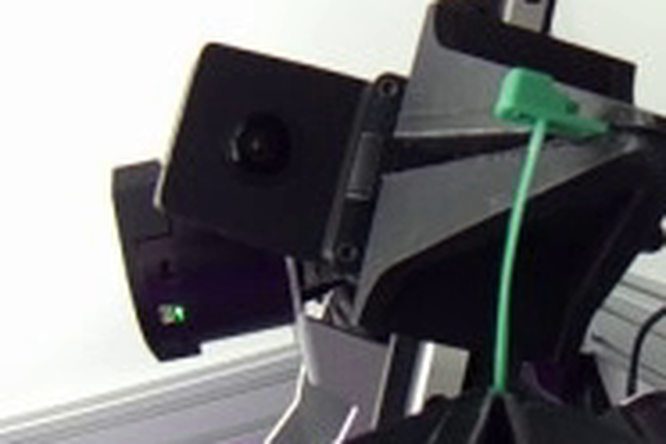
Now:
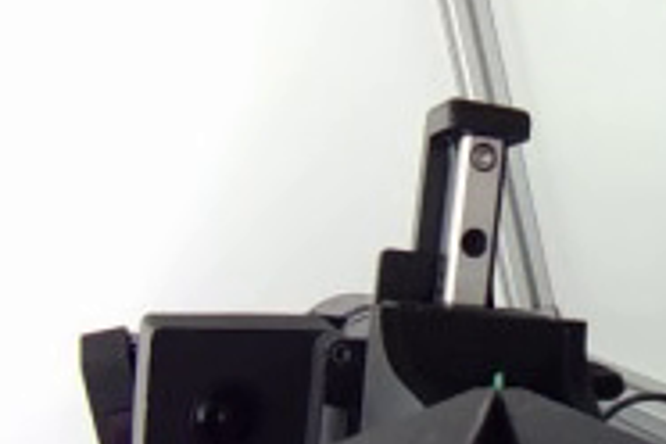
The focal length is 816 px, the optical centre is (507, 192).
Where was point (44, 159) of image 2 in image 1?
[81, 82]
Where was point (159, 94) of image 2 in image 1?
[196, 15]
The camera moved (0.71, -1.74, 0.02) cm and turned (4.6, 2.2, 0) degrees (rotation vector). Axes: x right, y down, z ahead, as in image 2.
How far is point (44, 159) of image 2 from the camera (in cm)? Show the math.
Same point in image 1: (81, 82)
Lens distortion: too large to triangulate
Depth ≈ 67.9 cm
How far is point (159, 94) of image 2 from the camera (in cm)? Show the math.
Same point in image 1: (196, 15)
Lens distortion: too large to triangulate
Depth ≈ 71.8 cm
